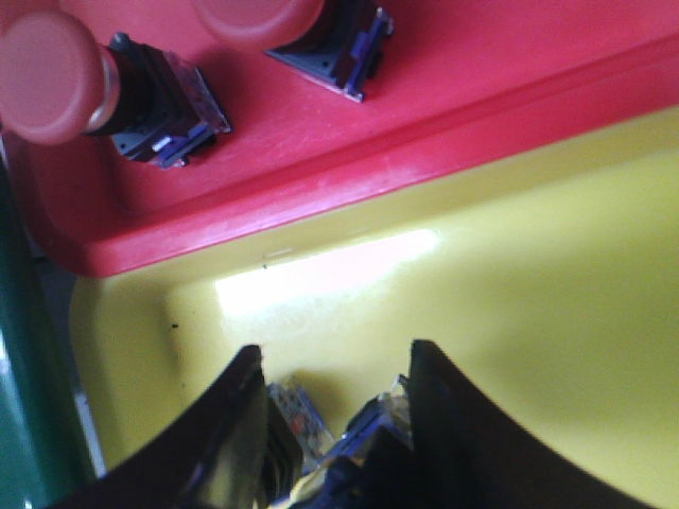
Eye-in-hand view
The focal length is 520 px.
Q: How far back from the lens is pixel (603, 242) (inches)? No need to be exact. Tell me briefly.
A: In this image, the depth of pixel (603, 242) is roughly 7 inches.
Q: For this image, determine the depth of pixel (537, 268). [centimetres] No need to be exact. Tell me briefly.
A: The z-distance from the camera to pixel (537, 268) is 19 centimetres.
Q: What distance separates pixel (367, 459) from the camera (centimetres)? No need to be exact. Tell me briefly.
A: From the viewpoint of this photo, pixel (367, 459) is 10 centimetres away.
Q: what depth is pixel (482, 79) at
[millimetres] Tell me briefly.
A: Seen from the camera, pixel (482, 79) lies at a depth of 189 millimetres.
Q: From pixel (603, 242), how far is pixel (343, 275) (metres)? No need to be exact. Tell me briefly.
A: Going straight from pixel (603, 242) to pixel (343, 275) covers 0.09 metres.
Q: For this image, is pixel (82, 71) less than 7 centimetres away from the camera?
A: No
